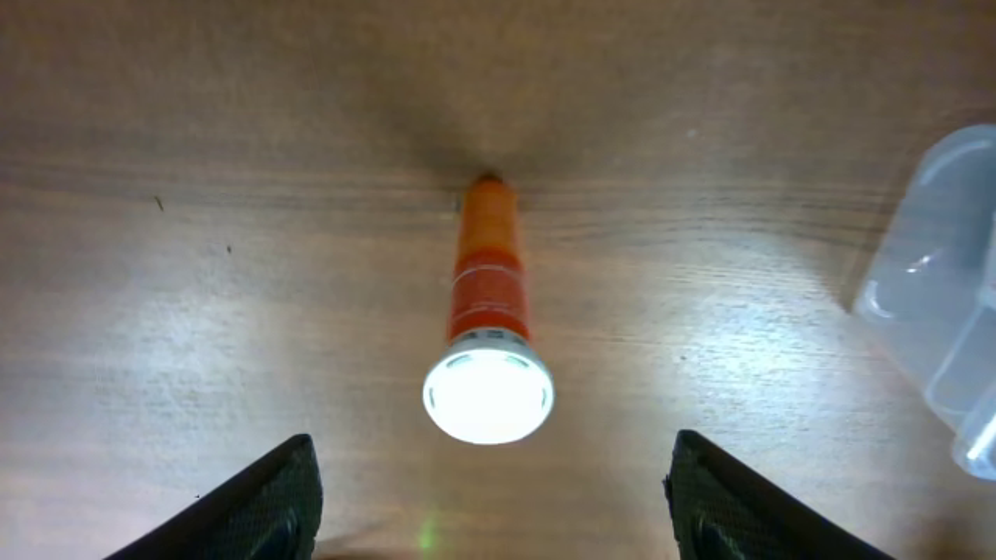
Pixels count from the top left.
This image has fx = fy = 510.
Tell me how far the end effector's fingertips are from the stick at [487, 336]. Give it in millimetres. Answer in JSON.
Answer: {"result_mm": 45}
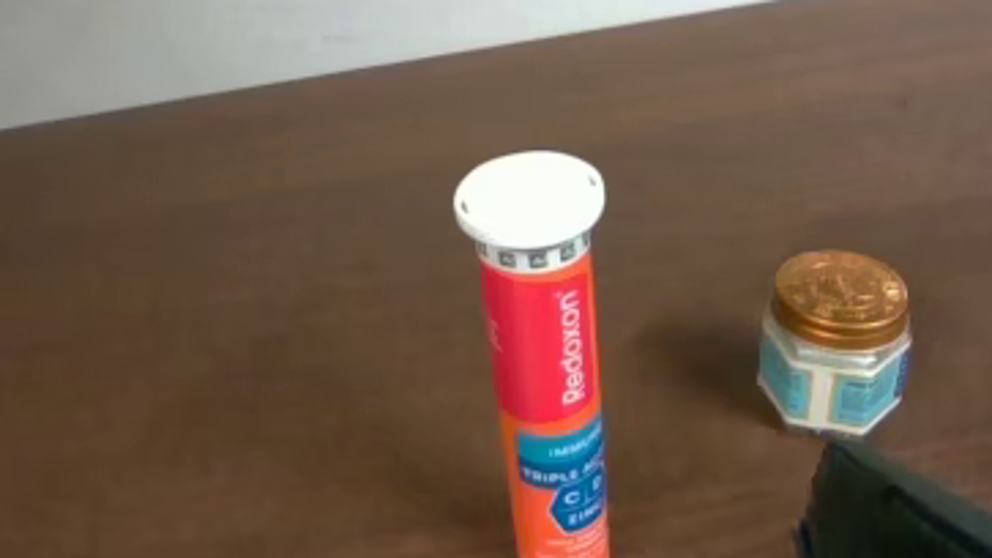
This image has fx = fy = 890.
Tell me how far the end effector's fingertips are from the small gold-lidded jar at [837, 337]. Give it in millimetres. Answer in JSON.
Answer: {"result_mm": 226}
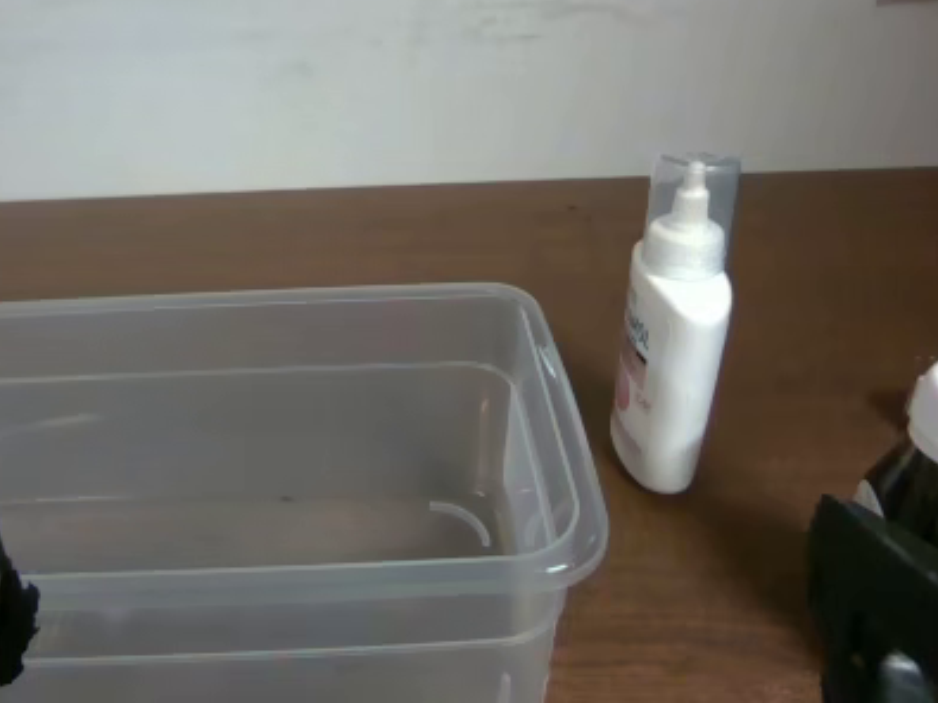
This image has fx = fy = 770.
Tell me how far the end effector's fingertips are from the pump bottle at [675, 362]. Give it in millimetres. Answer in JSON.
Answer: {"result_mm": 226}
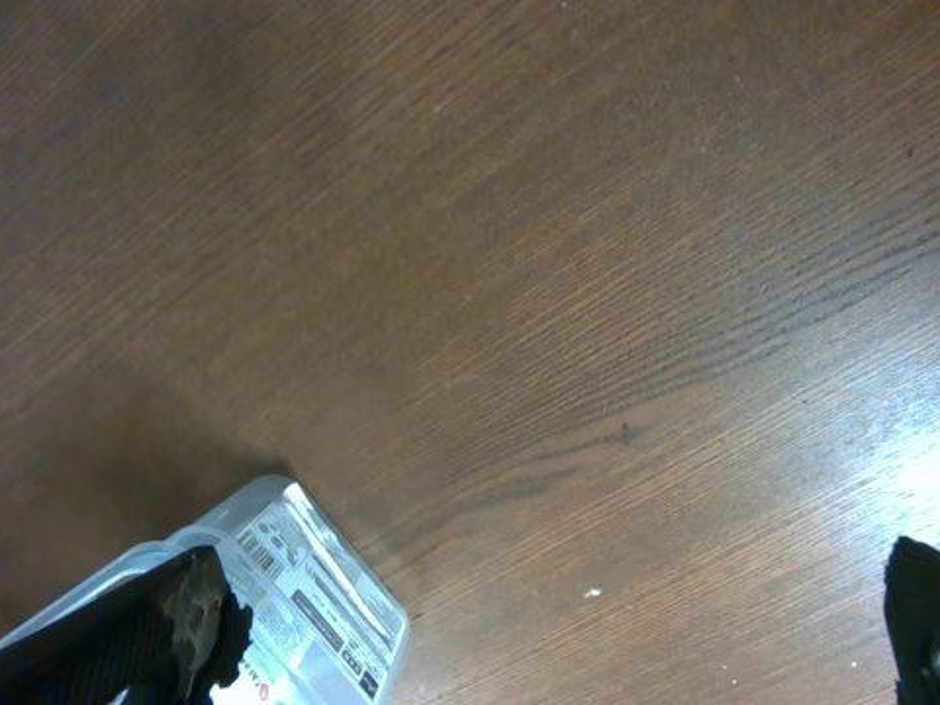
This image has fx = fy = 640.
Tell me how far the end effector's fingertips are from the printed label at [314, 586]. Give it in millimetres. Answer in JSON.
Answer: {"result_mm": 211}
